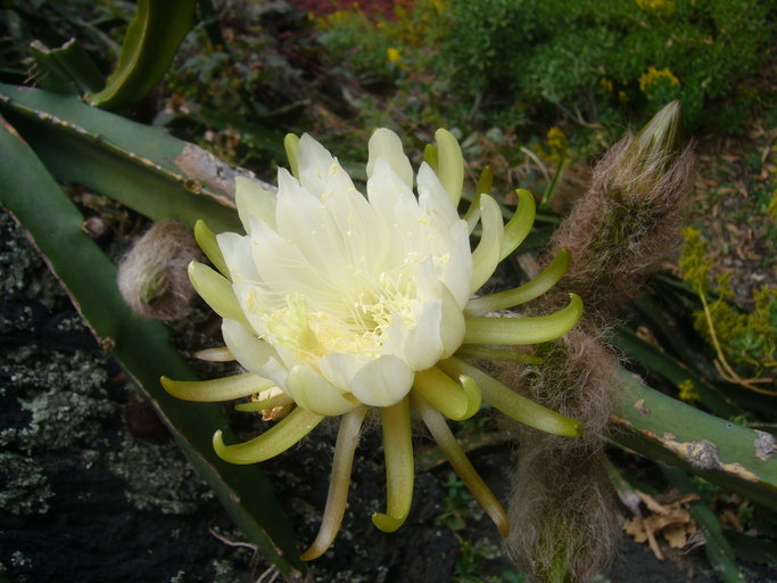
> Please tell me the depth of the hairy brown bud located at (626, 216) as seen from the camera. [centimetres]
46.5 cm
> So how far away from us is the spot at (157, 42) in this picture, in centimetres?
54.1 cm
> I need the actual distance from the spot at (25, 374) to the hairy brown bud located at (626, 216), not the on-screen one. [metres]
0.352 m
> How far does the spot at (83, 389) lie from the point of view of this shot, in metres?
0.549 m
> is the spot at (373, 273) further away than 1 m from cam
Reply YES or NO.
NO
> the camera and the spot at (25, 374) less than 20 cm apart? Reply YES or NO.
NO
